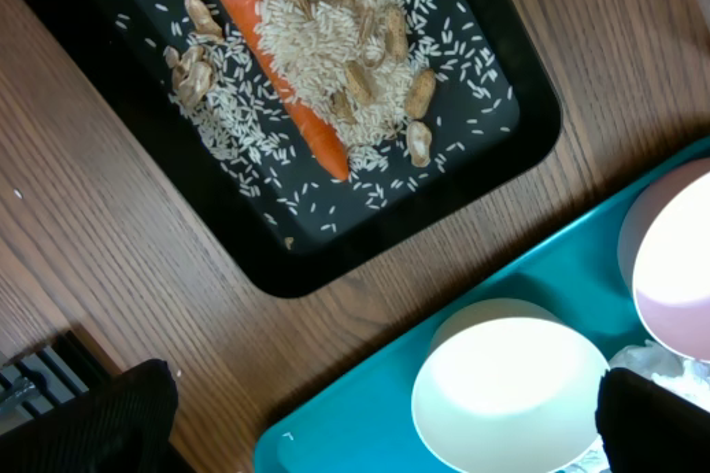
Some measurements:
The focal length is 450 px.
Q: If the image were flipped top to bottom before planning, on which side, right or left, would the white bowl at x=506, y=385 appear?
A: Right
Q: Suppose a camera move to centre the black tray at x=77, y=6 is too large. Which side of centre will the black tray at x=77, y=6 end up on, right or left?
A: Right
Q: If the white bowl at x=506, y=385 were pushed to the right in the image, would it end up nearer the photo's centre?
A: No
